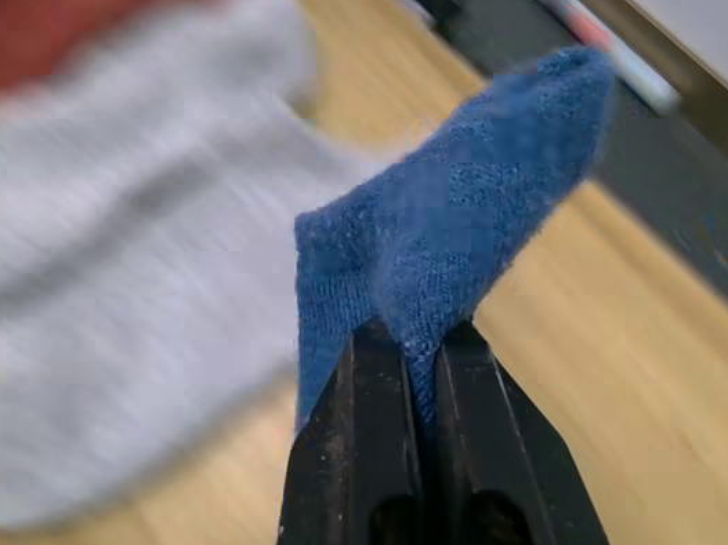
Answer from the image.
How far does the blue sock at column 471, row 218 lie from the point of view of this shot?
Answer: 0.083 m
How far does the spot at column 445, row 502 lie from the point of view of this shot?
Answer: 0.065 m
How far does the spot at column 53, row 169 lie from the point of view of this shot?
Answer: 0.232 m
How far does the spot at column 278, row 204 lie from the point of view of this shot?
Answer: 0.223 m
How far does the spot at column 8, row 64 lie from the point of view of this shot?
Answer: 0.245 m
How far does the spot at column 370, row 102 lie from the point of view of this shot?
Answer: 0.250 m
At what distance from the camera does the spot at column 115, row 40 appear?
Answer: 0.250 m
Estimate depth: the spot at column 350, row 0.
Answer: 0.271 m
